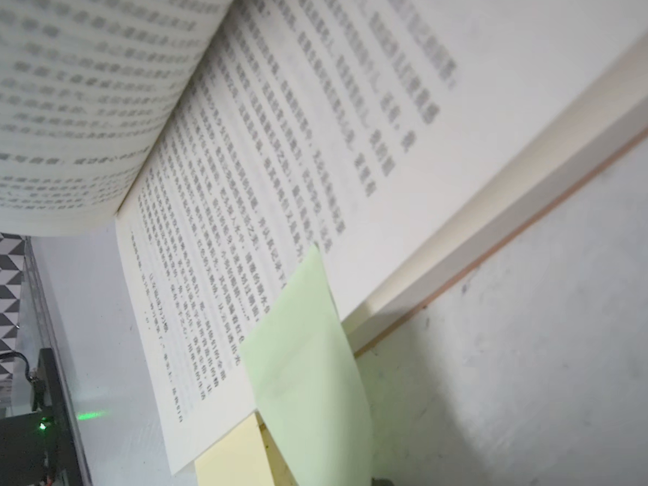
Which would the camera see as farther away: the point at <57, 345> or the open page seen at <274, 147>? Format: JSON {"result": "point at <57, 345>"}
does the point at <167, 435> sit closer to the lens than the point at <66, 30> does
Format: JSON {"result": false}
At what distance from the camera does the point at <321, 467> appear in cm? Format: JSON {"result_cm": 8.5}
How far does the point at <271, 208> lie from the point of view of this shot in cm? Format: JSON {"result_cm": 10.7}
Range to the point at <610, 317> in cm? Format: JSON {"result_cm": 6.4}
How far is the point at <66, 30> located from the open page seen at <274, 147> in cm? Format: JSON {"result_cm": 5.6}
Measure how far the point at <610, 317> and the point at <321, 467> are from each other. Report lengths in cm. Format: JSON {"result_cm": 6.7}
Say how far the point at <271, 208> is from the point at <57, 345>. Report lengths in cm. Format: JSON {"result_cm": 37.9}
